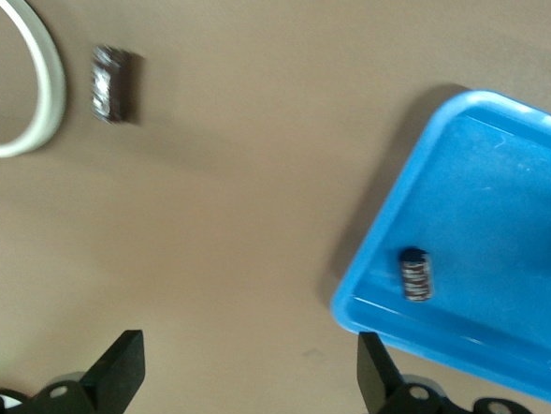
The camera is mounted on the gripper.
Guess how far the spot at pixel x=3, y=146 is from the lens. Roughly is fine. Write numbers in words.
fourteen inches
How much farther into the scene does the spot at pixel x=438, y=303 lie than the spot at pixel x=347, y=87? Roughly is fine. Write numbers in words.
three inches
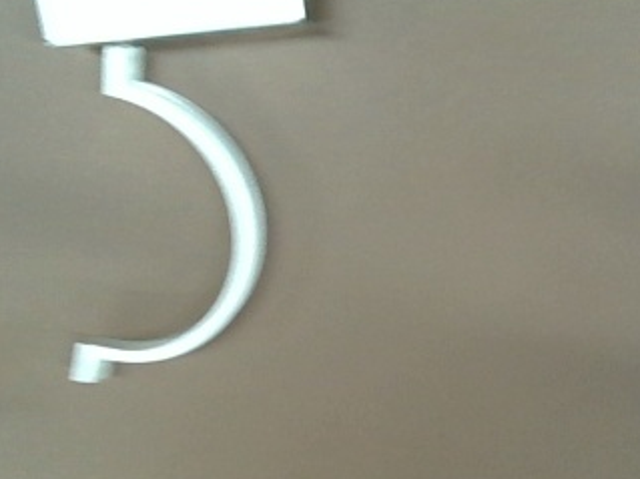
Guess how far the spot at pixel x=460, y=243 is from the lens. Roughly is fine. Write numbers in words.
eighteen inches
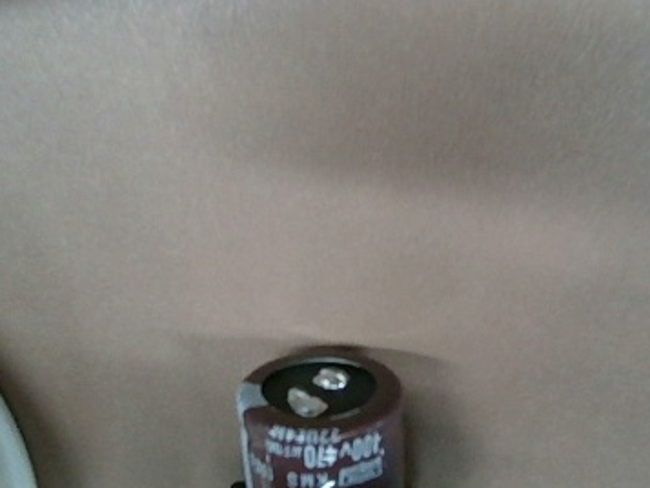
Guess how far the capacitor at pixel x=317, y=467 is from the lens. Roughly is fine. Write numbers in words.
five inches
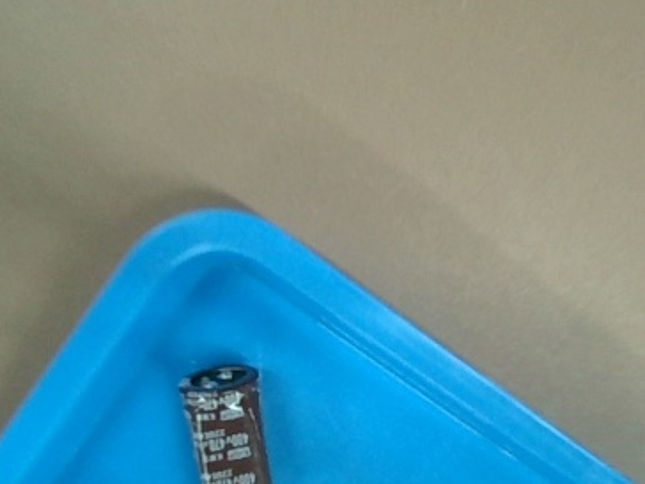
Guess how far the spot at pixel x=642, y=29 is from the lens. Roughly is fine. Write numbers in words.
ten inches
